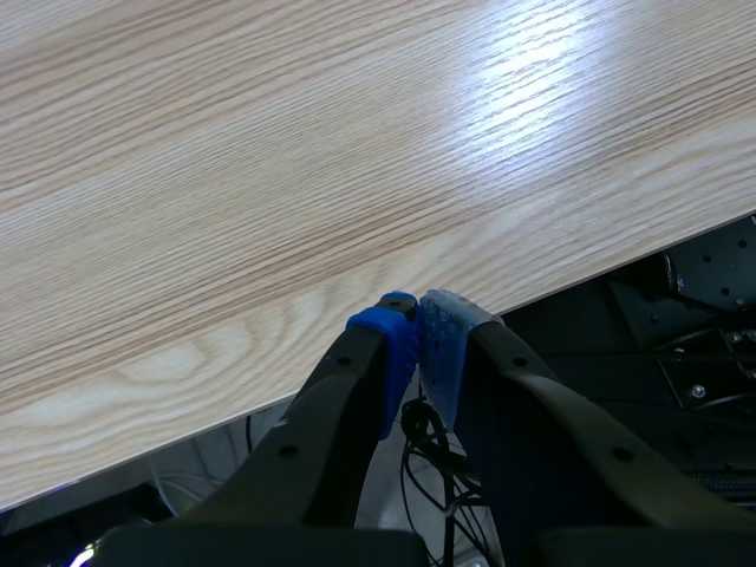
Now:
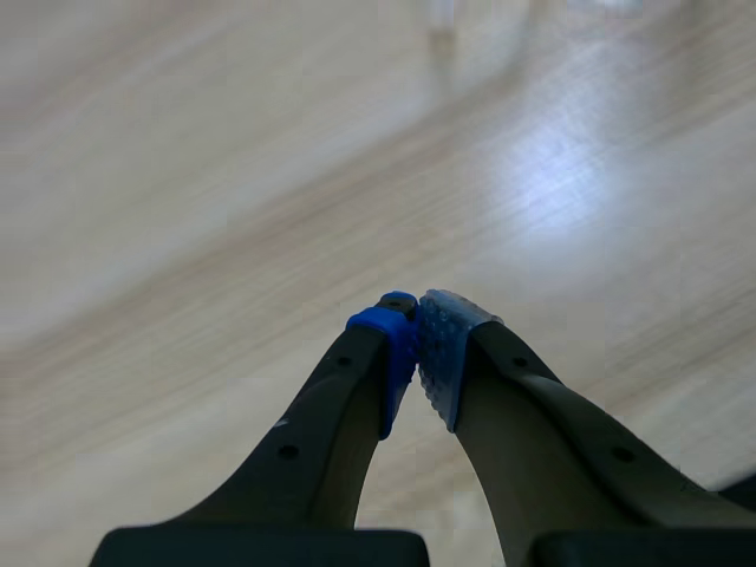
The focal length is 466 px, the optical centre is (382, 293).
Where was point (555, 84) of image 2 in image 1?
out of view
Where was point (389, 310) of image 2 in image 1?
on the gripper
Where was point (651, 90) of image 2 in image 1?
out of view
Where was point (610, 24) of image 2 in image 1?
out of view
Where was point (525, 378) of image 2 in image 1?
on the gripper
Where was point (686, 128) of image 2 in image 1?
out of view
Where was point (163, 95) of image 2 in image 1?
out of view
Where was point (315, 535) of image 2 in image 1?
on the gripper
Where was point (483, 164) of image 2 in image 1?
out of view
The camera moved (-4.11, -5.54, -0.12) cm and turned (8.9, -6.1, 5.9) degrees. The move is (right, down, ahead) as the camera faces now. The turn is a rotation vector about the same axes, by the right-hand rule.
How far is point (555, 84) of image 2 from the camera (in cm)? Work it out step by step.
Match in image 1: out of view, so can't triangulate
Depth ≈ 23.1 cm
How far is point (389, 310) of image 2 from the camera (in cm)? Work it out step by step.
Match in image 1: it moves with the camera, so can't triangulate
Depth ≈ 11.8 cm
